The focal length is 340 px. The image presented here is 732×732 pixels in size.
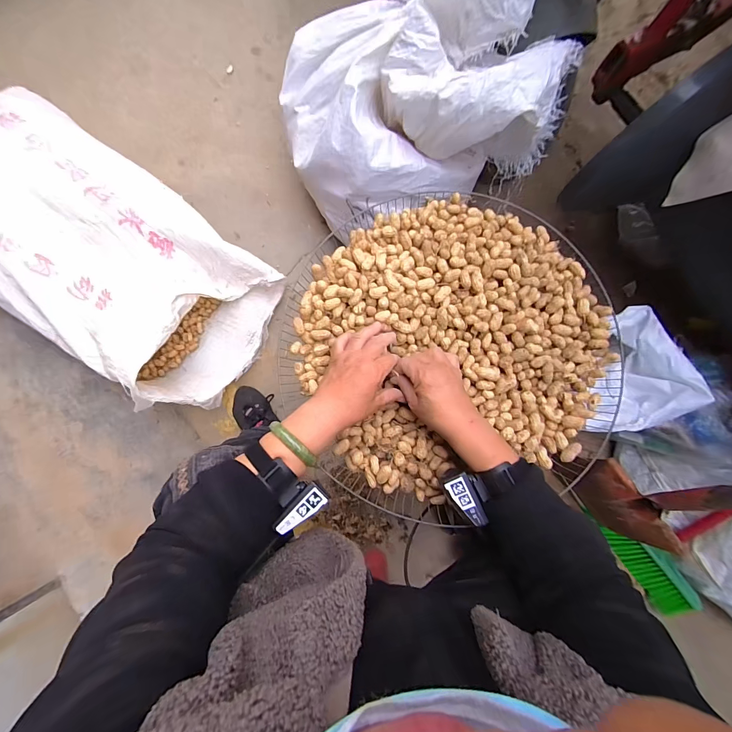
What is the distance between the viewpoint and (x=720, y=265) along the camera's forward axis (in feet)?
2.26

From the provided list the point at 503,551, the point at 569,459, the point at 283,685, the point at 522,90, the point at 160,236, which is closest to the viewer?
the point at 283,685

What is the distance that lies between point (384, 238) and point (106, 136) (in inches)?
38.45

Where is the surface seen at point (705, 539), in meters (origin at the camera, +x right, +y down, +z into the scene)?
(0.724, 0.370, 0.725)

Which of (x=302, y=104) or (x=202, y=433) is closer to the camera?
(x=302, y=104)

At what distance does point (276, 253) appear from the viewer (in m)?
0.95

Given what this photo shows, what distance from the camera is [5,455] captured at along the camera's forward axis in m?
0.85

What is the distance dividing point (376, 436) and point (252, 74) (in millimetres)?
1118

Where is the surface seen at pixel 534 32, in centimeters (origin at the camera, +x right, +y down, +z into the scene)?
(30.3, -60.0, 61.2)

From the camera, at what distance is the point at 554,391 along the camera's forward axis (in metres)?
0.50

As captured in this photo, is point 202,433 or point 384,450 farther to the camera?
point 202,433

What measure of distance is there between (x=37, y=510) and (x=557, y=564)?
112.6cm

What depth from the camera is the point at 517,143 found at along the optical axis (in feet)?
2.28

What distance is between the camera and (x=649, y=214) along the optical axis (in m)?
0.82

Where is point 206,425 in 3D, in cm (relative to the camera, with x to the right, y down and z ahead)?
(-41.0, 15.2, 87.3)

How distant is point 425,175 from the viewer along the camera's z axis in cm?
67.8

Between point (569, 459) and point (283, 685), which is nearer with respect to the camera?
point (283, 685)

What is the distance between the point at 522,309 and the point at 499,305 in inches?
1.41

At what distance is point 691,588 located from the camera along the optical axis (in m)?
0.78

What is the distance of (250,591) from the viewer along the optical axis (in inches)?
15.01

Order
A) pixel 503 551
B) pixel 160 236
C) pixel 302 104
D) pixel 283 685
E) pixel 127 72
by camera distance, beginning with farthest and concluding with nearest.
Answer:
pixel 127 72, pixel 160 236, pixel 302 104, pixel 503 551, pixel 283 685

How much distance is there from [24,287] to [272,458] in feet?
2.53

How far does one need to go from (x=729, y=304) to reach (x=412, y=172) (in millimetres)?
756
